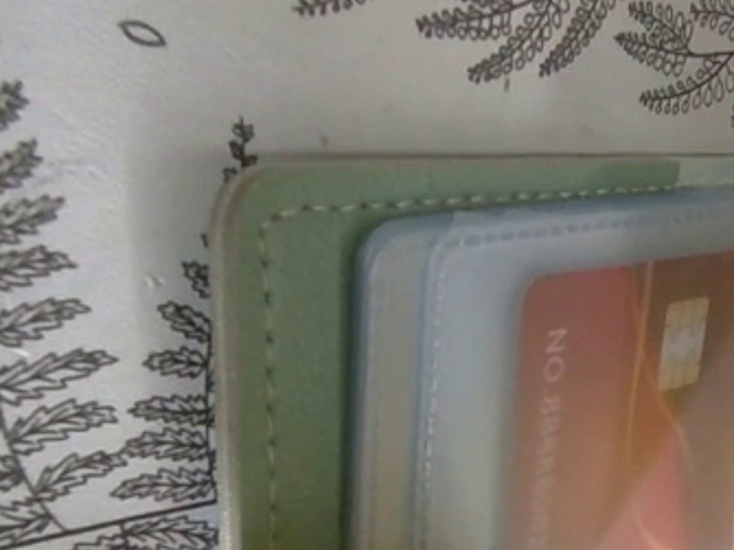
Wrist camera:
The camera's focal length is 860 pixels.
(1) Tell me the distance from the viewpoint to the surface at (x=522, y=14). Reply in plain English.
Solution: It's roughly 8.7 cm from the lens.
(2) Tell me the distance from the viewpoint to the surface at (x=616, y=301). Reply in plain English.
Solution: It's roughly 9.1 cm from the lens.
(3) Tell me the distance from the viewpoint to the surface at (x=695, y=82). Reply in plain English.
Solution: It's roughly 10.4 cm from the lens.
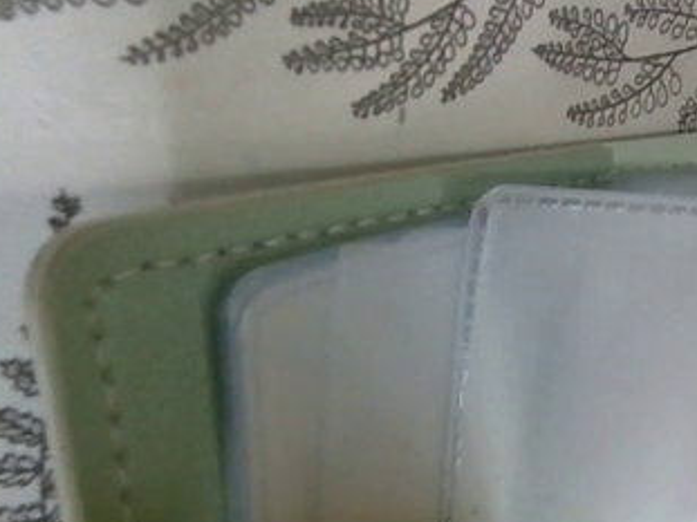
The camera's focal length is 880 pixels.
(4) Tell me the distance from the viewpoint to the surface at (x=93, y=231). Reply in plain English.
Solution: It's roughly 6.6 cm from the lens.
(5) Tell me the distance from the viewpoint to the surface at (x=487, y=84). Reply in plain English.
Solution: It's roughly 8.3 cm from the lens.
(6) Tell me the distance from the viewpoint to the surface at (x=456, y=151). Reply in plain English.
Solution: It's roughly 8.2 cm from the lens.
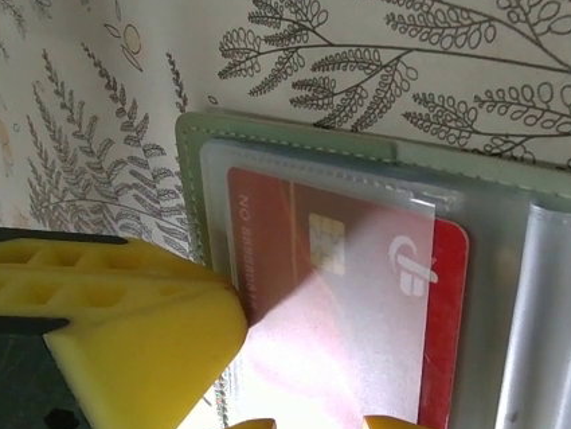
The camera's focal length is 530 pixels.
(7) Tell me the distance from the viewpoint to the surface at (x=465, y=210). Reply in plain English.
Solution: It's roughly 8.3 cm from the lens.
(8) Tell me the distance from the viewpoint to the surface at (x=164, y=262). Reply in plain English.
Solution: It's roughly 12.6 cm from the lens.
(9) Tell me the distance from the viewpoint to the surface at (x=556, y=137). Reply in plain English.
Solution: It's roughly 7.3 cm from the lens.
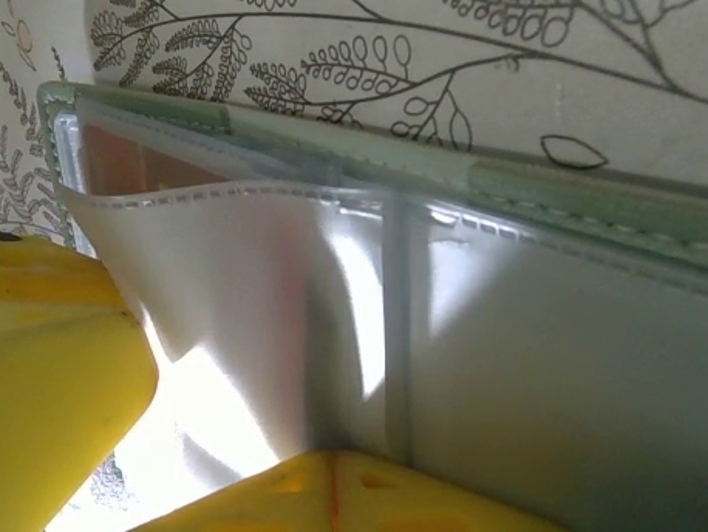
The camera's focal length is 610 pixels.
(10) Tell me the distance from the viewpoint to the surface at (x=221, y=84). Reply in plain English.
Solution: It's roughly 9.2 cm from the lens.
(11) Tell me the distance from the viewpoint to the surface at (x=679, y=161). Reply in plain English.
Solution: It's roughly 5.2 cm from the lens.
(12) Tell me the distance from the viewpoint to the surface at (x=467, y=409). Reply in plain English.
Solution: It's roughly 7.2 cm from the lens.
